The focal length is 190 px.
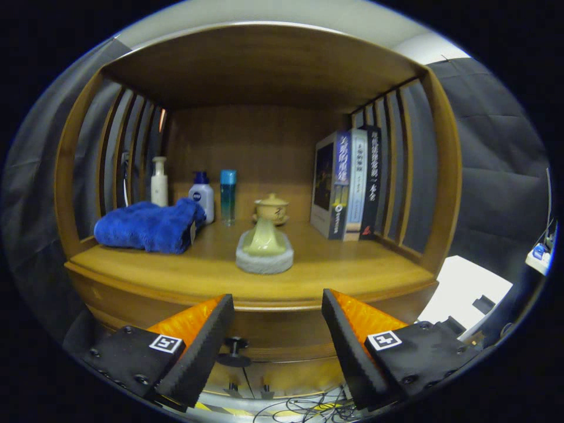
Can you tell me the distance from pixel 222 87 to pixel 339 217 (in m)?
0.43

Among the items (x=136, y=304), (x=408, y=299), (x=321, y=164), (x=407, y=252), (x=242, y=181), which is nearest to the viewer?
(x=136, y=304)

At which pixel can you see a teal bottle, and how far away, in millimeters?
(227, 197), 440 millimeters

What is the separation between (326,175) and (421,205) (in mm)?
208

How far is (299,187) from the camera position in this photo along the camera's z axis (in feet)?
1.71

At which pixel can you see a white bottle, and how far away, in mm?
[202, 197], 430 mm

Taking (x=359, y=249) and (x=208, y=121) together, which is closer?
(x=359, y=249)

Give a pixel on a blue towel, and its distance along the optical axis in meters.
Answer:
(148, 226), 0.231 meters

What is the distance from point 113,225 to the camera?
210 millimetres

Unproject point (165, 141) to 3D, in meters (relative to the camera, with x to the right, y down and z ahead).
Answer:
(-0.338, -0.240, 0.453)

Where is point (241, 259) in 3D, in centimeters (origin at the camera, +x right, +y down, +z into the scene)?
(-5.0, 6.8, 22.7)

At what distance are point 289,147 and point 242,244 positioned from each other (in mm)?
359

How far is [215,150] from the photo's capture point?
484 millimetres

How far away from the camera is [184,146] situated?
47.3 centimetres

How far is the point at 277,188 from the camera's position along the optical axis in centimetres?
51.8

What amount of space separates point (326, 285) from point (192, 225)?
0.813 ft

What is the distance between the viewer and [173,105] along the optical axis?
404 mm

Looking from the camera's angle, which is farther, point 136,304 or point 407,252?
point 407,252

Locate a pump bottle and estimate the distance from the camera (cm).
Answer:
(159, 181), 40.5 cm

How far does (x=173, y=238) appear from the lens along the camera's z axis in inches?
9.44

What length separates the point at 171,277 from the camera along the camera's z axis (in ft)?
0.63
